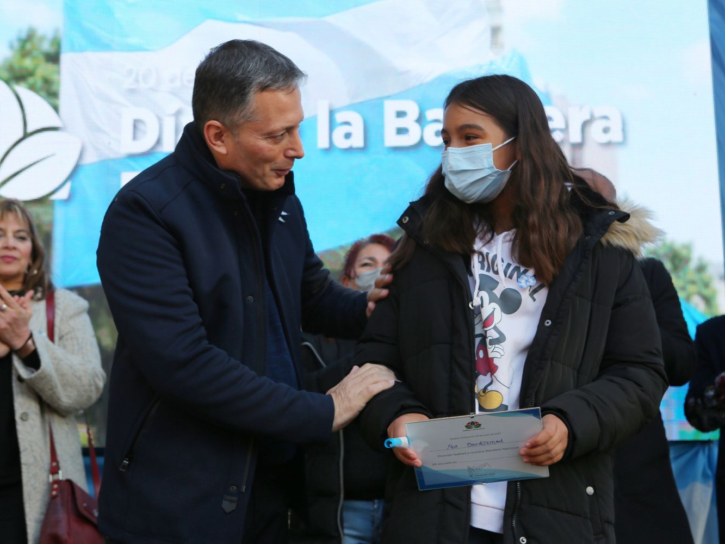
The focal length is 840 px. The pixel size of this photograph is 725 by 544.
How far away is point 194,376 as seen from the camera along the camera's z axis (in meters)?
2.10

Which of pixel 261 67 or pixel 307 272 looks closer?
pixel 261 67

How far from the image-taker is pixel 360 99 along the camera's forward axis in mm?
4430

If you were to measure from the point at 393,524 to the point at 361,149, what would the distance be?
8.51 feet

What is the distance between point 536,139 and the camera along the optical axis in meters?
2.39

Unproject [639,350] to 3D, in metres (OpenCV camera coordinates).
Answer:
(0.73, 0.21, 2.20)

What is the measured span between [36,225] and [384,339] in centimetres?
261

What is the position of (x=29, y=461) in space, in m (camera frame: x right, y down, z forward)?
(-1.43, 0.81, 3.62)

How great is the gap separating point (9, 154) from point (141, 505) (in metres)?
2.92

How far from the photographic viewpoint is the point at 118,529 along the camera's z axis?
7.05 ft

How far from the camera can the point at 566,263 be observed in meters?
2.22

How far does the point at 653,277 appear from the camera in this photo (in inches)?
143

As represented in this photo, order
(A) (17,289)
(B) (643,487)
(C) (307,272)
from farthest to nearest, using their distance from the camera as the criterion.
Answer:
1. (A) (17,289)
2. (B) (643,487)
3. (C) (307,272)

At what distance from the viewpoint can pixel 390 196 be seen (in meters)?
4.40

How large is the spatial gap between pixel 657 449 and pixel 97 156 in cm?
310

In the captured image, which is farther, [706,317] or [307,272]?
[706,317]

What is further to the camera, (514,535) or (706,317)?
(706,317)

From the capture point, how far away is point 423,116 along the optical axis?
4382mm

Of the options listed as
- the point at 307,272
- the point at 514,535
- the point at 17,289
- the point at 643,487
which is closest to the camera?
the point at 514,535

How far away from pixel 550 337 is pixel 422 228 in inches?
20.3

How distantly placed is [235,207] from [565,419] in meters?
1.05

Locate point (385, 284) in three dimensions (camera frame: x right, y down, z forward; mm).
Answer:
(69, 36, 2486)

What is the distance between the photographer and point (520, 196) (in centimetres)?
236
